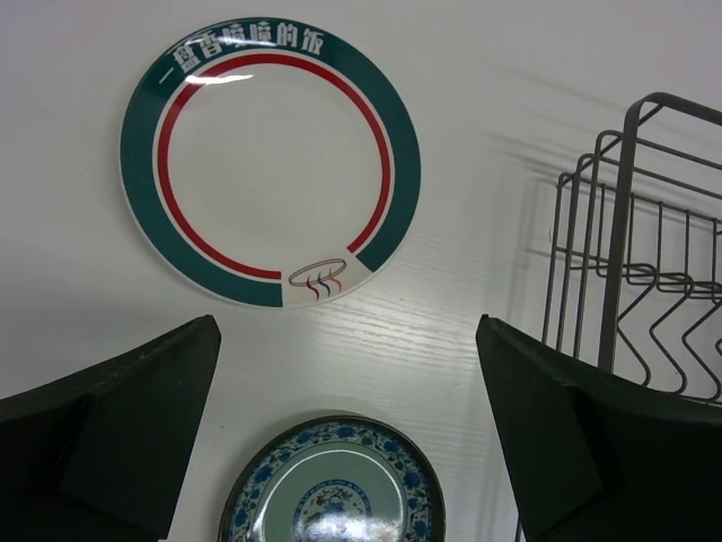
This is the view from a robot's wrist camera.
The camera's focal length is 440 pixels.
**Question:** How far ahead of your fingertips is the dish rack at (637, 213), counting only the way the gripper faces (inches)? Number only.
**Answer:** 8.0

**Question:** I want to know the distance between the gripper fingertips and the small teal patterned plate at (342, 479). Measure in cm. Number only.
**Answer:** 19.5

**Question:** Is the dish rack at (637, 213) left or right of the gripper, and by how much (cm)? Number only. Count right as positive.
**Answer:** +24.8

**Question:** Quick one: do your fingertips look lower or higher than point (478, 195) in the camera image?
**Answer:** lower

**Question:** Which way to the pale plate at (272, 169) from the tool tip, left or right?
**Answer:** left

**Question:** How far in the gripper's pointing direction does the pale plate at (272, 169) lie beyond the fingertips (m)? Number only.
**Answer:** 0.172

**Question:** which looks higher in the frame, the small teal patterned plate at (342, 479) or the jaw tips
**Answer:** the jaw tips

